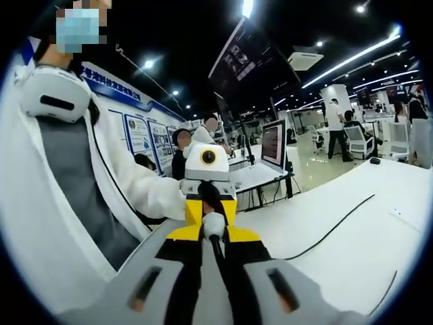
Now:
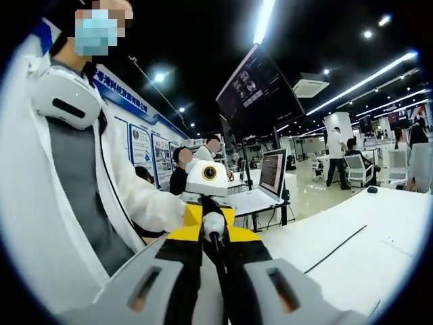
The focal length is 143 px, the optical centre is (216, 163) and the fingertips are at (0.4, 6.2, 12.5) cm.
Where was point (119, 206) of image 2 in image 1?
[120, 195]
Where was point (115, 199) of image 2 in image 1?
[115, 188]
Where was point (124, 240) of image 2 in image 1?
[128, 229]
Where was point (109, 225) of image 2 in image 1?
[110, 216]
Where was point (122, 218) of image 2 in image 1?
[124, 206]
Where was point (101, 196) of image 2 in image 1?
[100, 187]
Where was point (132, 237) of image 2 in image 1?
[136, 224]
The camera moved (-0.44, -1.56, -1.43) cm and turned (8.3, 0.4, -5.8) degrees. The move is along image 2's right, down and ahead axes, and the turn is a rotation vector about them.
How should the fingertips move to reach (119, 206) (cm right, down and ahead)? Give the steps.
Same point in image 1: (120, 195)
Lens distortion: too large to triangulate
Depth: about 24.7 cm
Right of the camera: about -21.1 cm
Down from the camera: about 9.5 cm
Offset = (right, down, depth) - fingertips = (-21.1, 9.5, 24.7) - (0.4, 6.2, 12.5) = (-21.5, 3.3, 12.2) cm
Between the fingers? no
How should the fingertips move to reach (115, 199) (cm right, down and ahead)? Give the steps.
Same point in image 1: (115, 188)
Lens distortion: too large to triangulate
Depth: about 24.4 cm
Right of the camera: about -21.9 cm
Down from the camera: about 7.8 cm
Offset = (right, down, depth) - fingertips = (-21.9, 7.8, 24.4) - (0.4, 6.2, 12.5) = (-22.3, 1.6, 11.9) cm
Between the fingers? no
